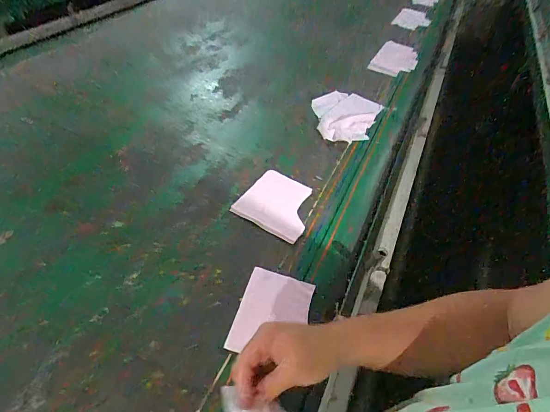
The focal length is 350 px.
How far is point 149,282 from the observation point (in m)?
0.60

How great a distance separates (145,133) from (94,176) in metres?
0.20

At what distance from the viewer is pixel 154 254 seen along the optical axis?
25.04 inches

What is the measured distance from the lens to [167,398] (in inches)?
18.98

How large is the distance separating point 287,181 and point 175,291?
34.4 centimetres

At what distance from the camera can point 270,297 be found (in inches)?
23.26

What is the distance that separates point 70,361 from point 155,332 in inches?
4.57

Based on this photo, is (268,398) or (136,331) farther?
(136,331)

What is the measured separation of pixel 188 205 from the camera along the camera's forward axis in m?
0.74

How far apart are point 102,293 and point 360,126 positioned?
2.528 ft

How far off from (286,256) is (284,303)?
0.10 m

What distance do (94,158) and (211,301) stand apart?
39.1 centimetres

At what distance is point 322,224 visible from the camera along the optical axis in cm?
73.9

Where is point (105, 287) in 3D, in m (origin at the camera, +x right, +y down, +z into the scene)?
(-0.274, 0.132, 0.574)

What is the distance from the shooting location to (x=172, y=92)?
106.4 cm

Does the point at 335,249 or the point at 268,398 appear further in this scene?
the point at 335,249

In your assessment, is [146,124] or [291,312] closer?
[291,312]

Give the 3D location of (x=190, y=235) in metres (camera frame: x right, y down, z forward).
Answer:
(-0.158, 0.056, 0.666)

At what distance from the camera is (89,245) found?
24.23 inches

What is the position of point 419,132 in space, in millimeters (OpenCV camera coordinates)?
(420, -213, 1028)

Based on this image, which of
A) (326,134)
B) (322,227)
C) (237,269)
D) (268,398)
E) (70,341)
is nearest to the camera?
(268,398)

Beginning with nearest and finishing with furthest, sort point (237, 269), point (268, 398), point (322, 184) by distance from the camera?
1. point (268, 398)
2. point (237, 269)
3. point (322, 184)

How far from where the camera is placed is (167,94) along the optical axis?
1.07 meters
